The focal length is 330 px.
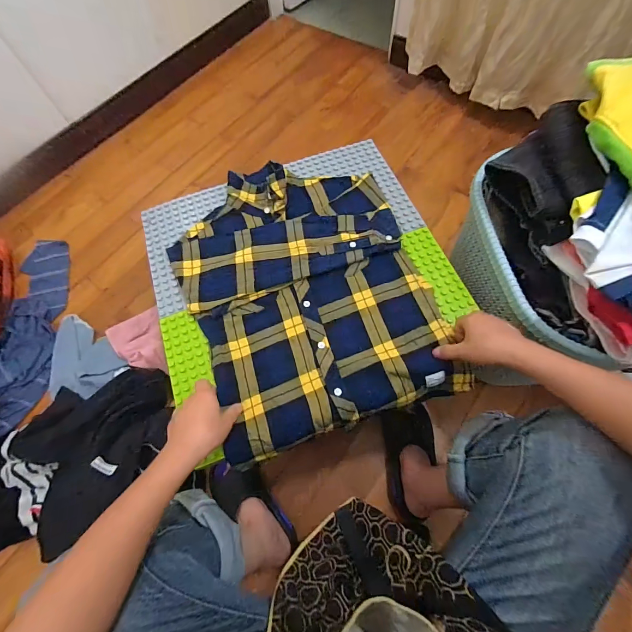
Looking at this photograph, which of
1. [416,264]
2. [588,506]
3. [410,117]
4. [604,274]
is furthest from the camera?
[410,117]

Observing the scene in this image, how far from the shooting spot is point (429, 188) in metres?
1.086

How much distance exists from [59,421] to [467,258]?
3.096ft

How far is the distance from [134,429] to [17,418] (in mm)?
329

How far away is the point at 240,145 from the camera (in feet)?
3.683

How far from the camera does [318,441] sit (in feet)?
2.518

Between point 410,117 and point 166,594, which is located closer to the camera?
point 166,594

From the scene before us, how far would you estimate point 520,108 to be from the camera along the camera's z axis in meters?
1.072

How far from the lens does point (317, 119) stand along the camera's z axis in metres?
1.199

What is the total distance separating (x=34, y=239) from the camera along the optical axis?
39.56 inches

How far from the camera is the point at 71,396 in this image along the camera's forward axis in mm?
765

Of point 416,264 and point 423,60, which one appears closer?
point 416,264

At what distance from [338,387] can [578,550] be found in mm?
308

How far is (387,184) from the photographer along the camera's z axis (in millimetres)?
655

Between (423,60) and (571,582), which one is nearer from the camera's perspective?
(571,582)

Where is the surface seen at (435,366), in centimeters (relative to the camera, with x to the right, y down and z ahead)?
(17.9, 7.6, 49.3)

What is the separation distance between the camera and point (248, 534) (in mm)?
593

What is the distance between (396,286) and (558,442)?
0.994 feet

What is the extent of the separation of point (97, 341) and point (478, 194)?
0.949 m

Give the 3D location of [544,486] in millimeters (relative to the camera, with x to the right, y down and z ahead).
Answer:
(243, 181, 350)

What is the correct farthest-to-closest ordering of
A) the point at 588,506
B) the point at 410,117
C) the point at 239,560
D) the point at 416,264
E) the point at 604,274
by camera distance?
the point at 410,117 → the point at 416,264 → the point at 239,560 → the point at 604,274 → the point at 588,506

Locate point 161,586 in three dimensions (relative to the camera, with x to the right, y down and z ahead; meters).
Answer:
(-0.161, 0.282, 0.343)

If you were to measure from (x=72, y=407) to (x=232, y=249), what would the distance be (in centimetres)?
54.5
